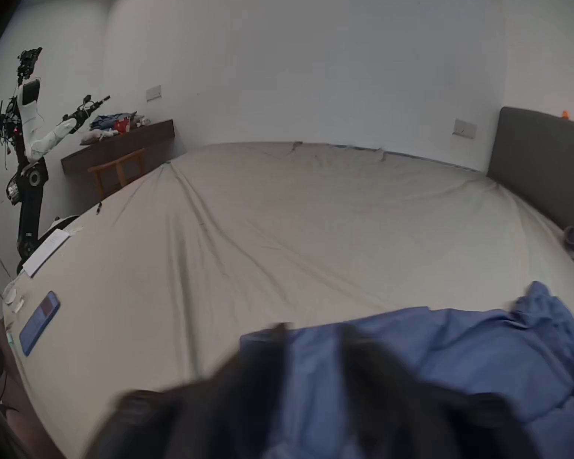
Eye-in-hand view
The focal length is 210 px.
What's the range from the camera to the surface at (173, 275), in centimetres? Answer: I'd say 33.5cm.
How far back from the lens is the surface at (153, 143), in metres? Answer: Estimated at 1.201m.
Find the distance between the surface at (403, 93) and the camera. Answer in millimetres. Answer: Roughly 914mm from the viewpoint.
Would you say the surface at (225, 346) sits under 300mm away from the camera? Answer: yes
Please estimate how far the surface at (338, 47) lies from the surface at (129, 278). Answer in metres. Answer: Close to 1.355m.
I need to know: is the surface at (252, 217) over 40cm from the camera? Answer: yes
